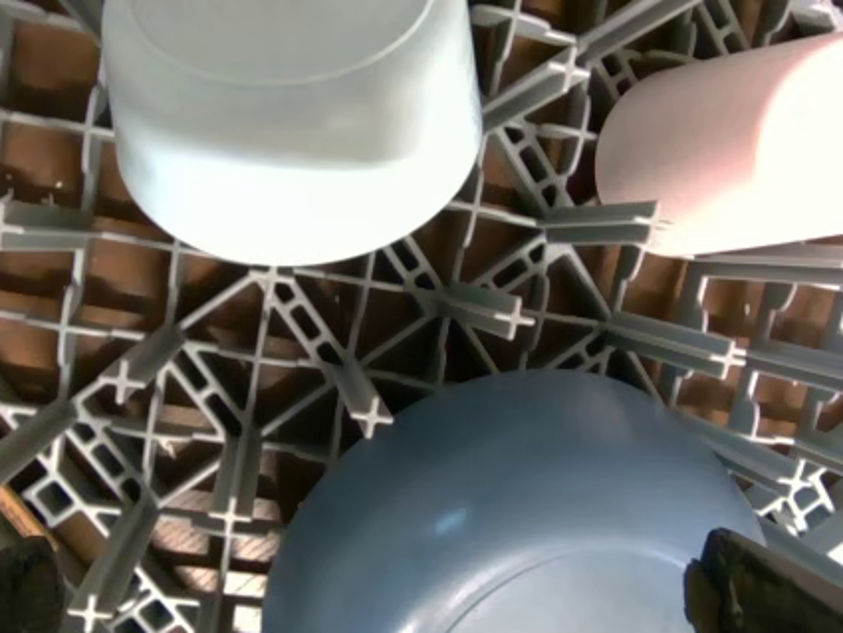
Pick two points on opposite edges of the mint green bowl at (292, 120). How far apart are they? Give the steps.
Actual size ≈ 10.4 cm
Edge pixels: (116, 133), (481, 133)
Size in the image = 481 − 116 = 365 px
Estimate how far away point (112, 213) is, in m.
0.259
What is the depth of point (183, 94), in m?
0.158
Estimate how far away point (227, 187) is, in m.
0.166
